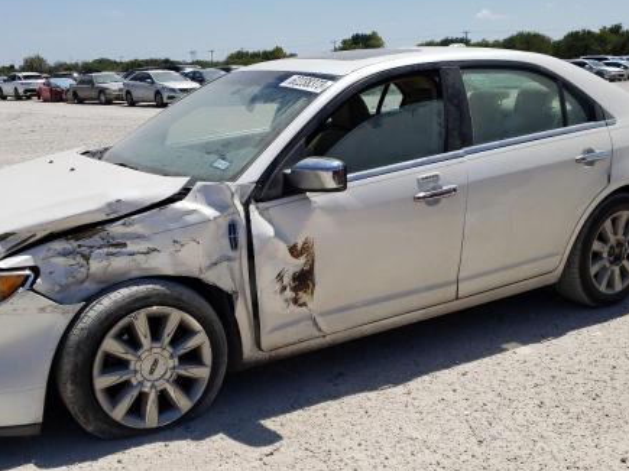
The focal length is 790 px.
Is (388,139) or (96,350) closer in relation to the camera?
(96,350)

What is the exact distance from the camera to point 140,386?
3.35 meters

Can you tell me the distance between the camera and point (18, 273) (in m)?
3.08

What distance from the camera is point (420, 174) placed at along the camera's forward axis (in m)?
3.99

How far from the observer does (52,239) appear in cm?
320

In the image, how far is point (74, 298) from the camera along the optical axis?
3.17 metres

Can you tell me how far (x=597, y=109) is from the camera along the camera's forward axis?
15.6 feet

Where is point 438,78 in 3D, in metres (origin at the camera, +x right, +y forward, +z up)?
(0.65, 4.22, 0.82)

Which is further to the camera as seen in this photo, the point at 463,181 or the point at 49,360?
the point at 463,181

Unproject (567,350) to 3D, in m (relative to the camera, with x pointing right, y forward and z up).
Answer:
(1.38, 4.35, -0.63)

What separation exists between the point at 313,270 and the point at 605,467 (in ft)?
4.85

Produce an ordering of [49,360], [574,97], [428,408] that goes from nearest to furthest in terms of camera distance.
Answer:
[49,360] → [428,408] → [574,97]

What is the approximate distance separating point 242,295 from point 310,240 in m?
0.40

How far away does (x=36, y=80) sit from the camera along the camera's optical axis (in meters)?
44.9

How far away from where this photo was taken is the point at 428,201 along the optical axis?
398 centimetres

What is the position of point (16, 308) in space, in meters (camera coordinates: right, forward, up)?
(-1.18, 3.05, -0.29)

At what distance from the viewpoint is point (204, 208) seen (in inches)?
136

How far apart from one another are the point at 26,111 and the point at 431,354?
2916cm

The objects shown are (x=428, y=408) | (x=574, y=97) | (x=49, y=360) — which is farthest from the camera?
(x=574, y=97)

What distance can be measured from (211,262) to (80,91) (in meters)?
37.9

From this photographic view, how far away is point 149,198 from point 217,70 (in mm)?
39438

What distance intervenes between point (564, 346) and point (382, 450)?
1582mm
